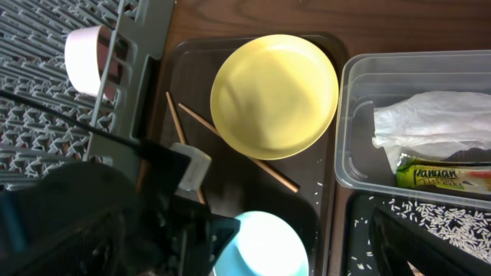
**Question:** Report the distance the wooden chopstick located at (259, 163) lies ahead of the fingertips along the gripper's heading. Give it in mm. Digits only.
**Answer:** 241

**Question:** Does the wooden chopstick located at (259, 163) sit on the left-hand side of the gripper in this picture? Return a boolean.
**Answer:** false

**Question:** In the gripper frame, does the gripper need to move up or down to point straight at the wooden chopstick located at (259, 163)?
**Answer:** down

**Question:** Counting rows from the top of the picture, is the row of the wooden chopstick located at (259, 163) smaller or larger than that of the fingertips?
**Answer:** smaller

